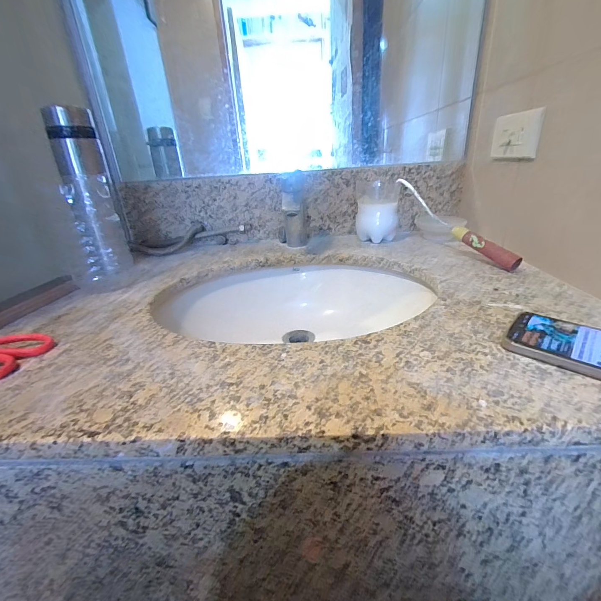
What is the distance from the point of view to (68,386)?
0.30m

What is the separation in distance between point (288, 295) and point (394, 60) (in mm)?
1290

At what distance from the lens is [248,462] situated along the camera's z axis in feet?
0.80

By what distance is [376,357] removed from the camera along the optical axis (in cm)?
30.7

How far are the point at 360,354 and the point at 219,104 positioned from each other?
2272mm

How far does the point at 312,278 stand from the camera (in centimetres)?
64.3

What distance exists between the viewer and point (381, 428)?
0.23 metres

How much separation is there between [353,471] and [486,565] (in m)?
0.19

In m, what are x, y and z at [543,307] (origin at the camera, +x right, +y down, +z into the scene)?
(0.299, 0.008, 0.376)

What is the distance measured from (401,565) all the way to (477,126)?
761mm

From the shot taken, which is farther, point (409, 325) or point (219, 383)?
point (409, 325)

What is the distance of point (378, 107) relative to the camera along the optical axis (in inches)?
57.46

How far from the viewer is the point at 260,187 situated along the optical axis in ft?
2.37

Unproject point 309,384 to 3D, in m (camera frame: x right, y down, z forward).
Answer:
(0.008, 0.075, 0.277)

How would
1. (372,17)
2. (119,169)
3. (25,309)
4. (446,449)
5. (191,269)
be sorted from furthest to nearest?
(372,17) > (119,169) > (191,269) > (25,309) > (446,449)

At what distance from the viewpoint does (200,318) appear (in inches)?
22.18

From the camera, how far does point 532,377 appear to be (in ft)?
0.87

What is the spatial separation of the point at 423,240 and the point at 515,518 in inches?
21.24

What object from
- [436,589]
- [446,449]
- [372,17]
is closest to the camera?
[446,449]

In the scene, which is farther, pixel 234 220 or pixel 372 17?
pixel 372 17

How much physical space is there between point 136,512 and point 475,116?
2.808ft

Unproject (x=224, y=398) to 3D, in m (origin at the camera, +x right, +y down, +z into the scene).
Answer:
(-0.065, 0.085, 0.269)
